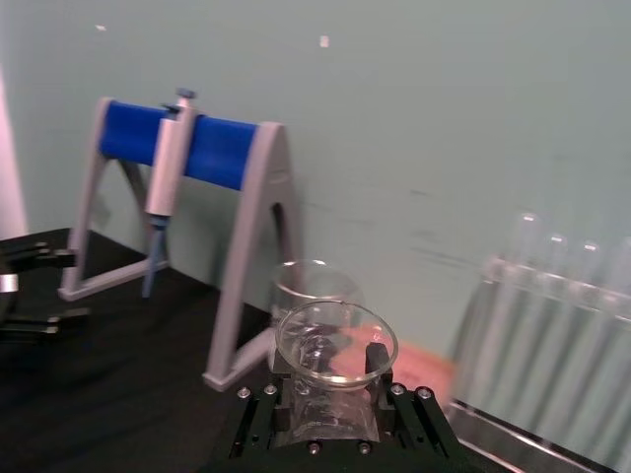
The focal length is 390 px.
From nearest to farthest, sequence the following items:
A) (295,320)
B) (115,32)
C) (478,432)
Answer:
(295,320)
(478,432)
(115,32)

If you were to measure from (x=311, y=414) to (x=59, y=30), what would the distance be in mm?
828

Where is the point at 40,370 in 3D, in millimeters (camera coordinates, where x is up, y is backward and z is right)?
(-141, -407, -288)

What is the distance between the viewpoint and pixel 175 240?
0.652 metres

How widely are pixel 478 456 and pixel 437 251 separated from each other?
0.655 ft

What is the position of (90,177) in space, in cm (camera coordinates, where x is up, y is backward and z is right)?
(7.8, -51.1, -29.5)

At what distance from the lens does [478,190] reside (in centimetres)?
36.9

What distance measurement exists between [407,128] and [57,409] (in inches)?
17.11

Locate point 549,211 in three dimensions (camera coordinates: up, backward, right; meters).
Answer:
(0.022, -0.341, 0.209)

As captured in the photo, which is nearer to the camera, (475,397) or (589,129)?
(589,129)

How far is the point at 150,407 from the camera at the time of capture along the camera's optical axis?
1.244ft

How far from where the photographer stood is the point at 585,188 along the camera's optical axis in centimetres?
32.3

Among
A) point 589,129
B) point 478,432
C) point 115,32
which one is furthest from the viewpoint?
point 115,32

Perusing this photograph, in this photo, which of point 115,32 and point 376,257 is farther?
point 115,32

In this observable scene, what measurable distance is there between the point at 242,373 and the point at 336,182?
0.242m

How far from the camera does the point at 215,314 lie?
0.546 m

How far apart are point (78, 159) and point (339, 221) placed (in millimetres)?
589

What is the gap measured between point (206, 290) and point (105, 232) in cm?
31.0

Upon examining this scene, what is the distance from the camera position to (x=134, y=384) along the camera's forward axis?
404 mm

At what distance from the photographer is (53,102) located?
0.755 metres

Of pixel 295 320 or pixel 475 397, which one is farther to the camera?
pixel 475 397

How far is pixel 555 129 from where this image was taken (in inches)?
12.76

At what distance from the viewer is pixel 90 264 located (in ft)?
2.131
